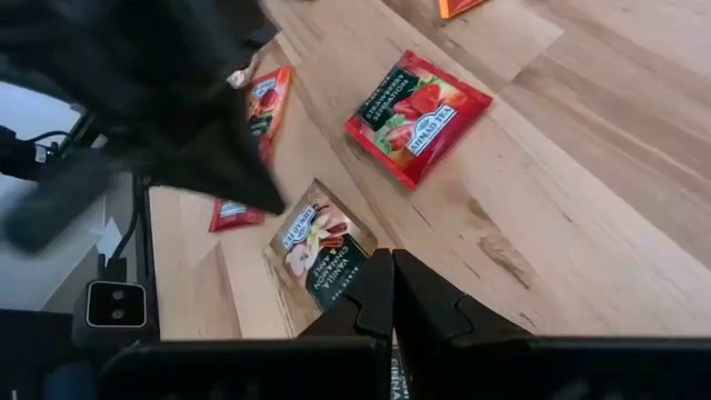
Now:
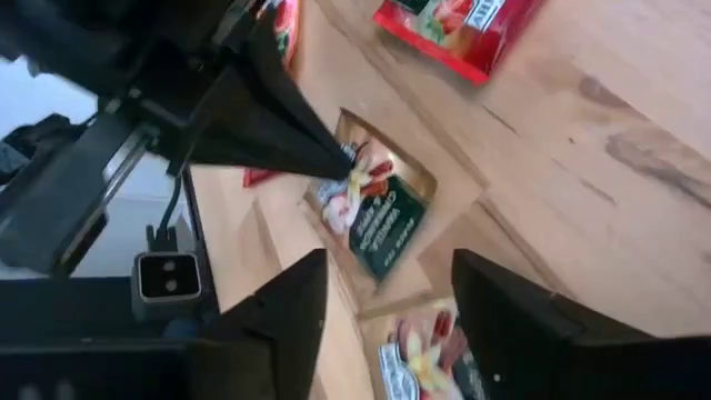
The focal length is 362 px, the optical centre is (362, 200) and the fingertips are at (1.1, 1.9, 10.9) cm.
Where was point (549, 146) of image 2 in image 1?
[448, 238]
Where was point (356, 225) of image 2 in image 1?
[313, 268]
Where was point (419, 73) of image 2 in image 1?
[372, 172]
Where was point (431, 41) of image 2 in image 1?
[382, 152]
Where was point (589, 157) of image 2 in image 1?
[469, 247]
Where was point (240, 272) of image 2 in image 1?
[192, 308]
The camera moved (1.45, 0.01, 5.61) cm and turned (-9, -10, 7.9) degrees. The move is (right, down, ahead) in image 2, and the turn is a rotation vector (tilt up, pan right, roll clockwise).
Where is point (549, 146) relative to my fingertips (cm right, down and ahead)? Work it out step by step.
Same point in image 1: (448, 238)
Lens distortion: small
Corrected for the turn = (448, 238) rotated by (9, 10, -7.9) degrees = (519, 164)
Parallax in x = 519 - 549 = -30 px
Pixels from centre = 519 - 362 = 157 px
Depth = (focal length * move right - pixels from centre * move ahead) / parallax = (362 * 1.45 - 157 * 5.61) / (-30) = (524.9 - 880.77) / (-30) = -355.87 / (-30) = 11.9 cm
Right of the camera = (x - centre x) * depth / focal length = (549 - 362) * 11.9 / 362 = 6.1 cm
Down from the camera = (y - centre y) * depth / focal length = (146 - 200) * 11.9 / 362 = -1.8 cm
Offset = (right, down, depth) - fingertips = (6.1, -1.8, 11.9) - (1.1, 1.9, 10.9) = (5.0, -3.7, 1.0) cm
Between the fingers? no
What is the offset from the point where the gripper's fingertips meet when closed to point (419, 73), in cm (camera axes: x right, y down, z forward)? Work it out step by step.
Same point in image 1: (372, 172)
Lens distortion: small
Corrected for the turn = (372, 172) rotated by (9, 10, -7.9) degrees = (429, 107)
Parallax in y = 107 - 73 = 34 px
Pixels from centre = 107 - 200 = -93 px
Depth = (focal length * move down - pixels from centre * move ahead) / parallax = (362 * 0.01 - (-93) * 5.61) / 34 = (3.62 - (-521.73)) / 34 = 525.35 / 34 = 15.5 cm
Right of the camera = (x - centre x) * depth / focal length = (419 - 362) * 15.5 / 362 = 2.4 cm
Down from the camera = (y - centre y) * depth / focal length = (73 - 200) * 15.5 / 362 = -5.4 cm
Offset = (right, down, depth) - fingertips = (2.4, -5.4, 15.5) - (1.1, 1.9, 10.9) = (1.3, -7.3, 4.6) cm
Between the fingers? no
